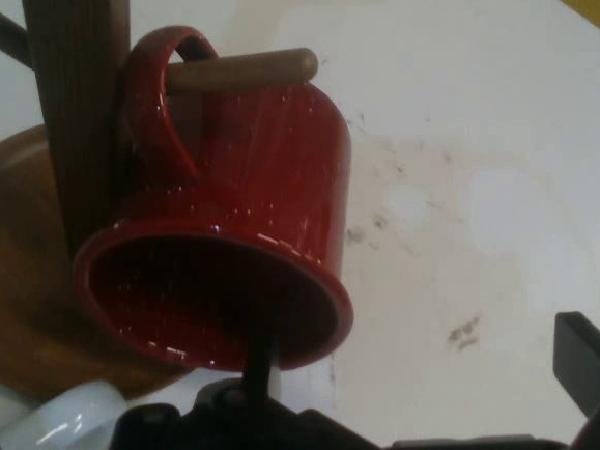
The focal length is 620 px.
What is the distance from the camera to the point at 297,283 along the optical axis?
253 millimetres

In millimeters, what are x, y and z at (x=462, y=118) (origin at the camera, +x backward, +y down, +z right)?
(-422, -71, 109)

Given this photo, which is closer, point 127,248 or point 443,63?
point 127,248

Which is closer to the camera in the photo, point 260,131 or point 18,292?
point 260,131

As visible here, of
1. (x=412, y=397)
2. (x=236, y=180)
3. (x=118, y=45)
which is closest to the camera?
(x=118, y=45)

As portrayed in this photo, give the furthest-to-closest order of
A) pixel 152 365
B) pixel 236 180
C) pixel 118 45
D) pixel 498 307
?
1. pixel 498 307
2. pixel 152 365
3. pixel 236 180
4. pixel 118 45

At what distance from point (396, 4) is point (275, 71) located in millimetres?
317

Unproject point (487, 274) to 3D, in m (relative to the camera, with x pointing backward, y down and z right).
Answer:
(-0.364, 0.029, 0.108)

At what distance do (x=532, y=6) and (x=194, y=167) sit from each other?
0.403 m

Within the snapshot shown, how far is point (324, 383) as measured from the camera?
30.7 centimetres

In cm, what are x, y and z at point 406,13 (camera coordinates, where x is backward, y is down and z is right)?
(-46.1, -15.4, 7.8)

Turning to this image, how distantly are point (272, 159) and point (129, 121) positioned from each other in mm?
48

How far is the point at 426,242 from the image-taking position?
36.5 centimetres

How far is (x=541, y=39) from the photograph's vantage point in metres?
0.485

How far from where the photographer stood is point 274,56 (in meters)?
0.180

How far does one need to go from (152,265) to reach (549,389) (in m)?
0.220

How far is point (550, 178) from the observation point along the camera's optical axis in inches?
16.32

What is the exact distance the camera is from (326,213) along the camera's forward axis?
217 mm

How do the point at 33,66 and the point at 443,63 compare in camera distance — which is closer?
the point at 33,66

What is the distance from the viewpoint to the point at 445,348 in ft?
1.092

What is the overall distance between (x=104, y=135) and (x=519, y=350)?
250mm

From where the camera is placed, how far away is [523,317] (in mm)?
355

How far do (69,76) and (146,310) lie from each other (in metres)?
0.106
